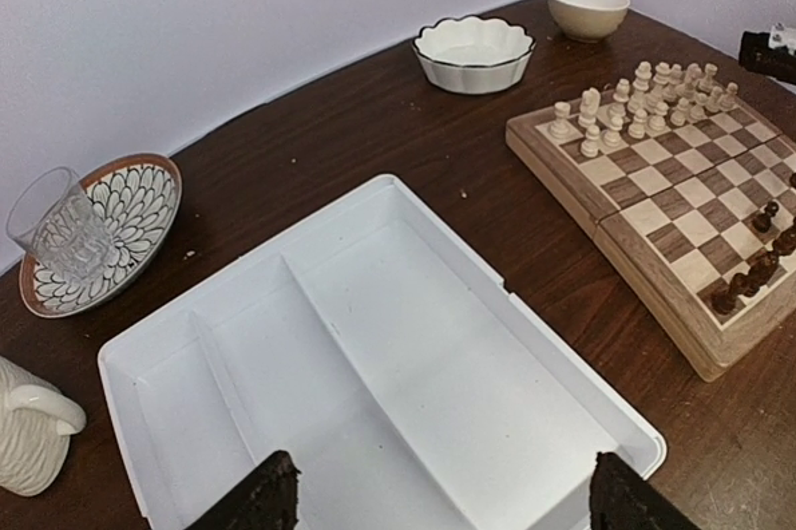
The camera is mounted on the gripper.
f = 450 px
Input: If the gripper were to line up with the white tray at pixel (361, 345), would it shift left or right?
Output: Left
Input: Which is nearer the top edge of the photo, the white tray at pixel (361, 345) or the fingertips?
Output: The white tray at pixel (361, 345)
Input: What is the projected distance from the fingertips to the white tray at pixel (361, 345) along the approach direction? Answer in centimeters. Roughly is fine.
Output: 18 cm
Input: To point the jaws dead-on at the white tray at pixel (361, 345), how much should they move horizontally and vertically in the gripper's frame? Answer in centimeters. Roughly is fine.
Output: Left: 6 cm, down: 10 cm
